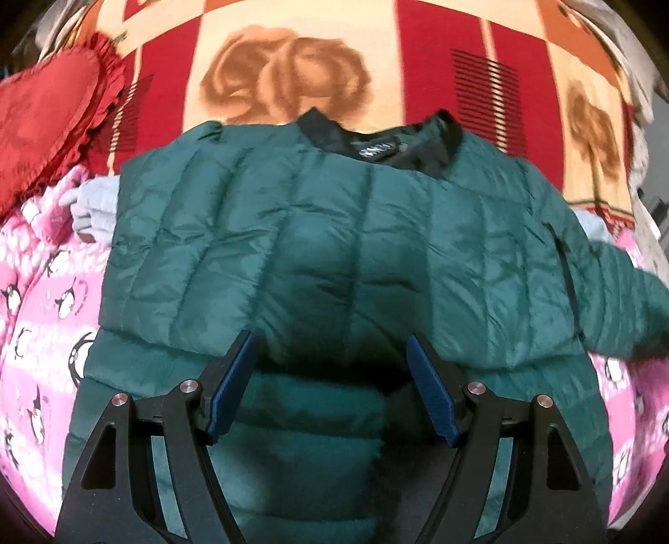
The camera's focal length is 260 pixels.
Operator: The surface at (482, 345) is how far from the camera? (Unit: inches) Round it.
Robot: About 6 in from the camera.
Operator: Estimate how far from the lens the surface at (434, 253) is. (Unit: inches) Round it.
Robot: The surface at (434, 253) sits about 6 in away.
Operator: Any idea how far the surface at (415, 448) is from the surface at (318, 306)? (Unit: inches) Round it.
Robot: Somewhere around 4 in.
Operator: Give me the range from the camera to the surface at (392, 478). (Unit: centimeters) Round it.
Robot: Around 10 cm.
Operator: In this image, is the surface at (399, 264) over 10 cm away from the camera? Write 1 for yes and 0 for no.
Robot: 1
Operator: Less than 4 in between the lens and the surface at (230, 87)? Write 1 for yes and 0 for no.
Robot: 0
